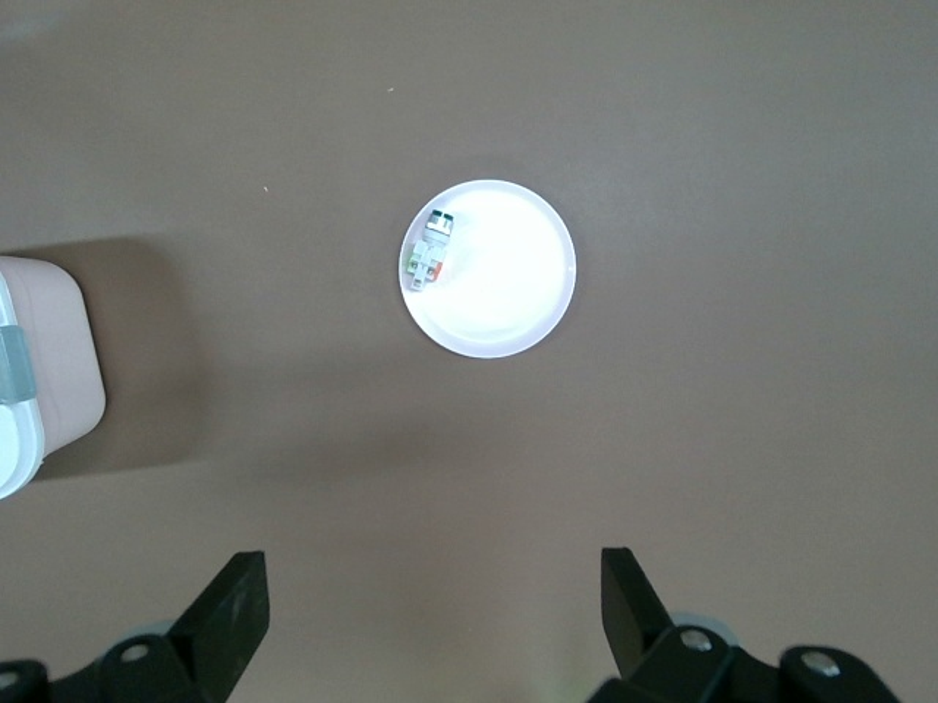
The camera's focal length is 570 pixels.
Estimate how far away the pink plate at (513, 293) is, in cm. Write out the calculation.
Actual span ~ 18.4 cm
Opposite edges: (488, 180), (488, 358)
Apparent span = 358 - 180 = 178 px
Distance = focal length * actual span / apparent span = 570 * 18.4 / 178 = 58.9 cm
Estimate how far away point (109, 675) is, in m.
0.097
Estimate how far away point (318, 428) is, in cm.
63.6
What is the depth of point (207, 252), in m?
0.609
